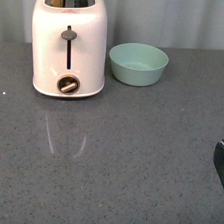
The 3D distance between the green bowl at (x=139, y=63) and the white toaster at (x=70, y=44) comes to 24.8 cm.
The green bowl at (x=139, y=63) sits 66.2 cm from the camera.
The range from the camera to the white toaster at (x=70, y=44) is 46.9 cm.
The green bowl at (x=139, y=63) measures 11.6 cm across.
